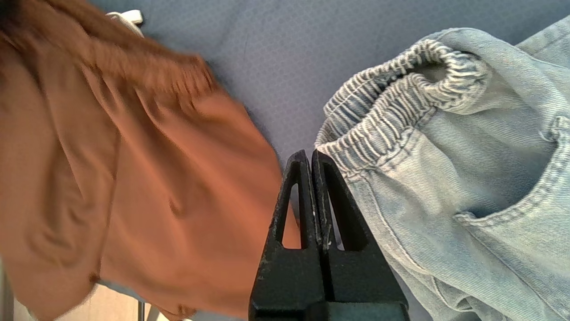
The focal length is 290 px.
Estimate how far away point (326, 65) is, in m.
0.319
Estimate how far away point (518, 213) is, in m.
0.204
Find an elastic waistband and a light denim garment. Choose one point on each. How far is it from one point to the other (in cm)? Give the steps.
Elastic waistband: at (380, 103), depth ≈ 23.9 cm
Light denim garment: at (444, 136), depth ≈ 25.1 cm
Gap in the image plane ≈ 6.6 cm
Depth gap = 25.1 - 23.9 = 1.2 cm
Straight-line distance = √(gap in the image plane² + depth gap²) = √(6.6² + 1.2²) = 6.7 cm
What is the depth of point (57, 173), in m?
0.365
